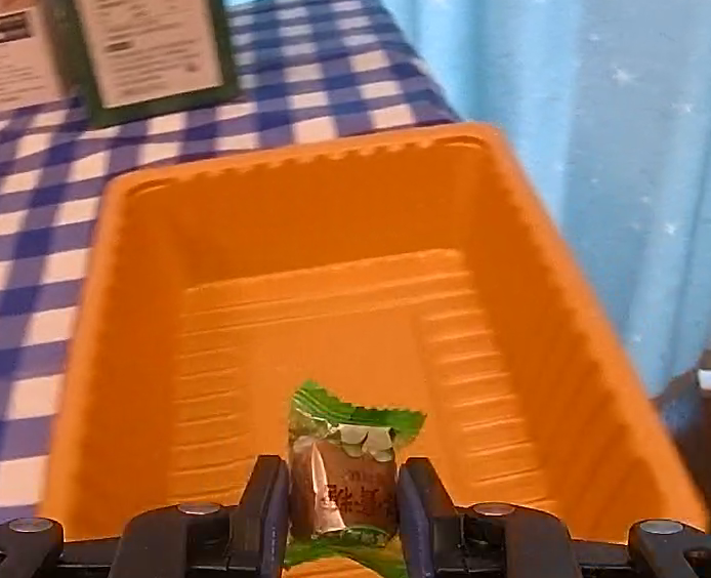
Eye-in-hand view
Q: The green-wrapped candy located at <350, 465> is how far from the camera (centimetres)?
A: 14.0 cm, roughly.
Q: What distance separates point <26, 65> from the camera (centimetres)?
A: The camera is 62.0 cm from point <26, 65>.
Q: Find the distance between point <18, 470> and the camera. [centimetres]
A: About 33.5 cm from the camera.
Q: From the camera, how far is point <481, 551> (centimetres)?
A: 9.5 cm or so.
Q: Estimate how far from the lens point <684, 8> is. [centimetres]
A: Looks like 77.7 cm.
